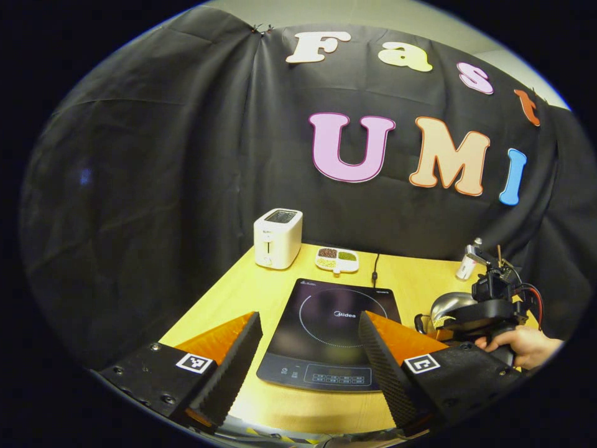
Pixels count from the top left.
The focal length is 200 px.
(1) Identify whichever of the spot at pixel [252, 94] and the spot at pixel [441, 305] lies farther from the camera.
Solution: spot at pixel [252, 94]
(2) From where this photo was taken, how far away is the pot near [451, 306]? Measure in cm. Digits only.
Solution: 33.1
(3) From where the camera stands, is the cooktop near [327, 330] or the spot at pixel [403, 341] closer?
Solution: spot at pixel [403, 341]
